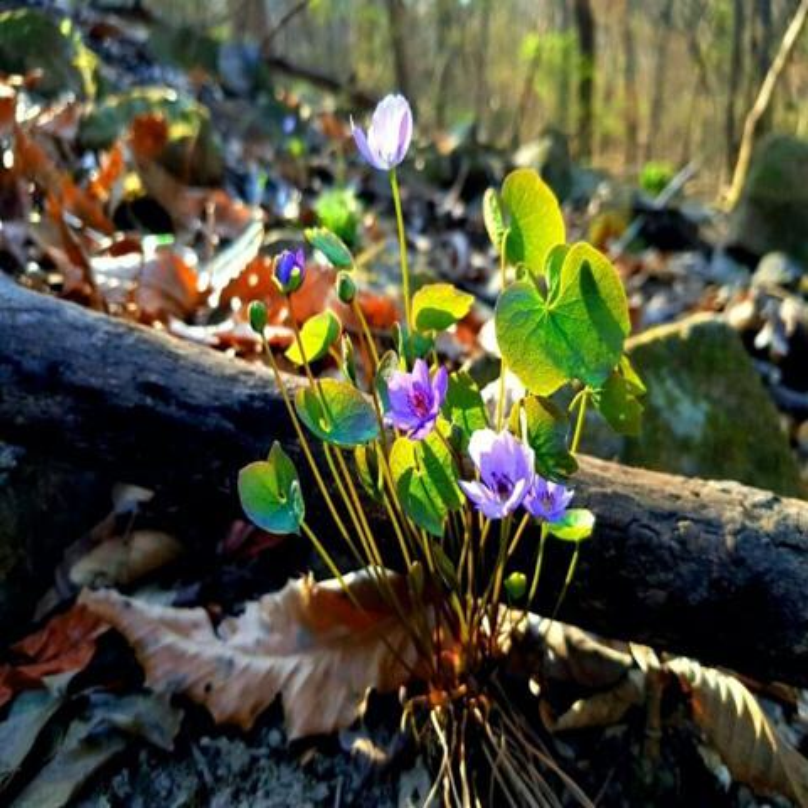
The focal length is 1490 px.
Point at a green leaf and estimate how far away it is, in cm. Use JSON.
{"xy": [564, 324], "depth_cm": 40.0}
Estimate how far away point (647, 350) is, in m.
0.688
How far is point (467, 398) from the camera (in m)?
0.431
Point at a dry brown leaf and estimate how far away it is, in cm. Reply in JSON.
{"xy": [273, 650], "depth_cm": 49.2}
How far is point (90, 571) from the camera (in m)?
0.549
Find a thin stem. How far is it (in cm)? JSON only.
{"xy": [305, 445], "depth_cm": 43.7}
